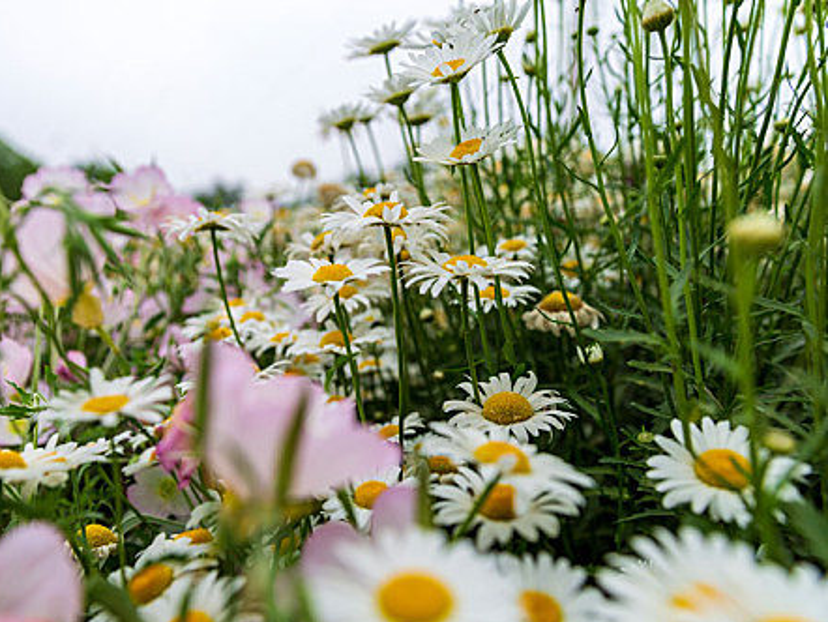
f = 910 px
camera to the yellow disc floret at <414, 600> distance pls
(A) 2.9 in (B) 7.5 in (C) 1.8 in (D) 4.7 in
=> B
